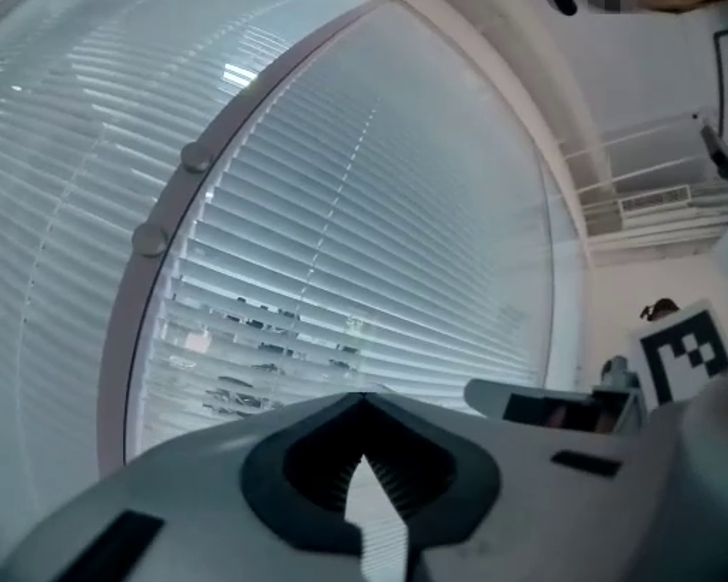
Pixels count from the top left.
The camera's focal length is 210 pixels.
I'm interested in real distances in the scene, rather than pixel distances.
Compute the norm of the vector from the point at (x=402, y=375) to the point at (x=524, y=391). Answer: roughly 16.6 cm
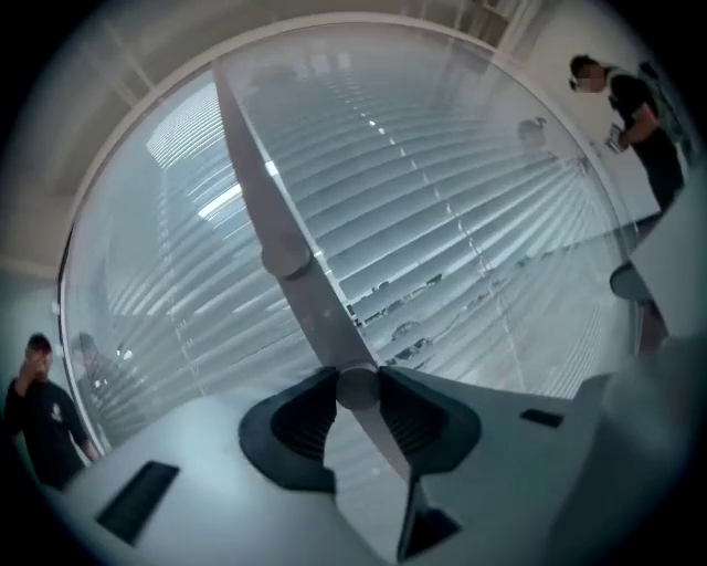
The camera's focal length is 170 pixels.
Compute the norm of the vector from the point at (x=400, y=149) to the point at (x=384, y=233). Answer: roughly 10.8 cm
